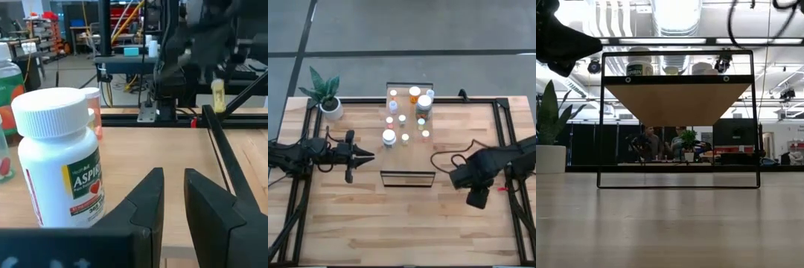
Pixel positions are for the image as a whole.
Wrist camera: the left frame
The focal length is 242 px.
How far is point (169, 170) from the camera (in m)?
0.237
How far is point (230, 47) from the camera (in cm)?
38.4
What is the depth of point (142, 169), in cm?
23.9
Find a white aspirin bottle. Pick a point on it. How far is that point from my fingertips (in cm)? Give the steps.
Where the fingertips would meet: at (175, 178), depth ≈ 11.0 cm
White aspirin bottle: at (57, 160), depth ≈ 14.1 cm
Forward = object depth - fingertip depth = 14.1 - 11.0 = 3.1 cm
Right of the fingertips ≈ -6.6 cm
Down from the fingertips ≈ -0.5 cm
Distance = √(forward² + right² + down²) = √(3.1² + (-6.6)² + (-0.5)²) = 7.3 cm
